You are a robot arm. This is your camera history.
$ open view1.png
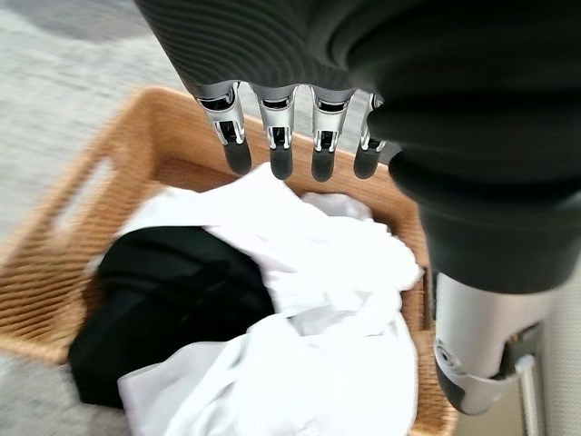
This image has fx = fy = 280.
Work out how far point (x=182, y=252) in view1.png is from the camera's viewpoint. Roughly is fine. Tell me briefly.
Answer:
231 millimetres.
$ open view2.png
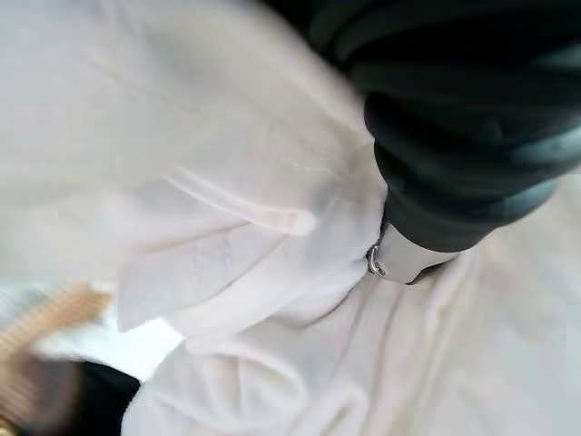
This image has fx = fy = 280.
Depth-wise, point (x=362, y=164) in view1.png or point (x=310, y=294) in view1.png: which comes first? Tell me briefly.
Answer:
point (x=362, y=164) in view1.png
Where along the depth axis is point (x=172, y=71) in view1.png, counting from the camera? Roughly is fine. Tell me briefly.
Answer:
I'd say 679 millimetres.
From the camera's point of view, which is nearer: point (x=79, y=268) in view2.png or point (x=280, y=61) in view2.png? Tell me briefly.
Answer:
Point (x=280, y=61) in view2.png, by the look of it.
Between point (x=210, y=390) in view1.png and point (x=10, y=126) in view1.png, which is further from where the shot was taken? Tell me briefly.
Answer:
Point (x=10, y=126) in view1.png is the more distant one.
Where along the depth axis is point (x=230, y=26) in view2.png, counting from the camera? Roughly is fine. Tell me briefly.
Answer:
Point (x=230, y=26) in view2.png sits about 66 millimetres away.
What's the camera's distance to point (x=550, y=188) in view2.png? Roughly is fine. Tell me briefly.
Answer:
79 millimetres.
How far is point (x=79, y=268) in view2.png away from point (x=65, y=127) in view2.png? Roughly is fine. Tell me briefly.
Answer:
About 51 millimetres.
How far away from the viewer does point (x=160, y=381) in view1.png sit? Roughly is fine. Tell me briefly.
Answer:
It's about 178 millimetres away.
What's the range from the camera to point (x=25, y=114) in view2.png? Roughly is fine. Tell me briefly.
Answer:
Its depth is about 79 millimetres.
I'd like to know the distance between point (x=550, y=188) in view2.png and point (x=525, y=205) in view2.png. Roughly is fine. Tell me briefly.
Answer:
~8 millimetres
